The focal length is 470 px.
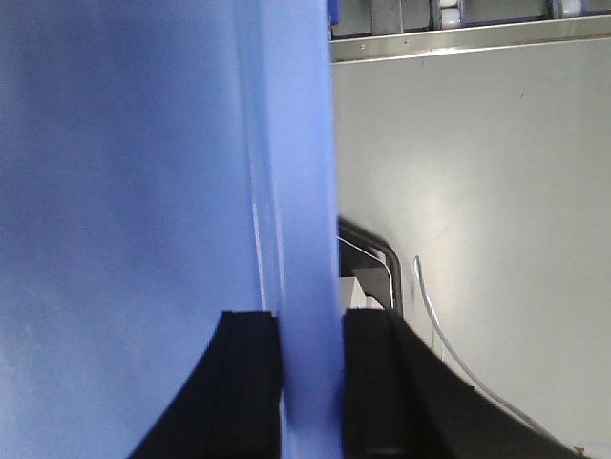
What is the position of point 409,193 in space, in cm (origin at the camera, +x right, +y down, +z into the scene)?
(22.6, -4.5, 102.3)

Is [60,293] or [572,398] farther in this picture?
[572,398]

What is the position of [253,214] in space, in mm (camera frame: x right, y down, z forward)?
(-21, 0, 192)

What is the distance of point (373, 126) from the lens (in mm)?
1009

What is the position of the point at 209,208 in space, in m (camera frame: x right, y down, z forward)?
(-0.039, -0.002, 0.194)

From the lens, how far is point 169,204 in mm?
193

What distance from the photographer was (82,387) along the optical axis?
206 mm

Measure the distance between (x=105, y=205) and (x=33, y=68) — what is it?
0.191 feet

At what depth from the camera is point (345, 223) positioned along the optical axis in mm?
1240

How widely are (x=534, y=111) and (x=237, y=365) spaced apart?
101.1 cm

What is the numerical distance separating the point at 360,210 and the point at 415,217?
132 mm

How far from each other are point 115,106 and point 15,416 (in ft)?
0.466

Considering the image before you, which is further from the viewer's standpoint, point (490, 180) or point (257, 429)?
point (490, 180)

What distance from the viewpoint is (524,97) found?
1.007m

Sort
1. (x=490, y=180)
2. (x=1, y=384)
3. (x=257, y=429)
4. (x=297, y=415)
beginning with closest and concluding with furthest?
(x=257, y=429)
(x=297, y=415)
(x=1, y=384)
(x=490, y=180)

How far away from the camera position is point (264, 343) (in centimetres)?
9.8

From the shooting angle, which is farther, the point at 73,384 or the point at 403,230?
the point at 403,230

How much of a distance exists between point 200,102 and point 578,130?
1.015 metres

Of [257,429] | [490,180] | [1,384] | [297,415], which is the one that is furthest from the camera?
[490,180]

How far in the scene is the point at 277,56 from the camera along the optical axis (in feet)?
0.348

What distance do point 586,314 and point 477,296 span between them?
24.8 centimetres

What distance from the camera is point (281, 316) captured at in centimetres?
10.5

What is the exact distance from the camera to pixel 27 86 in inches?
7.24
